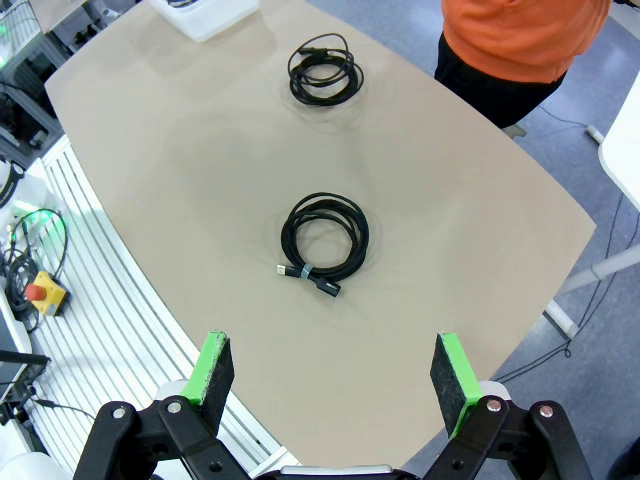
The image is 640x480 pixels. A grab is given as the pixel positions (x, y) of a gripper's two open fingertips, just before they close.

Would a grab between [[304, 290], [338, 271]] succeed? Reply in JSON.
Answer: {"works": false, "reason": "off_balance"}

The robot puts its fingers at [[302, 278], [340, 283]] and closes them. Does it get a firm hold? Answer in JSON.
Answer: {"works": false, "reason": "too_narrow"}

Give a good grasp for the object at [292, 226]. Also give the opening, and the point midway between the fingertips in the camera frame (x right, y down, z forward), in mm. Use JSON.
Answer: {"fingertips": [[342, 237], [374, 229]], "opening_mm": 48, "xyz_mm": [53, -20, 522]}

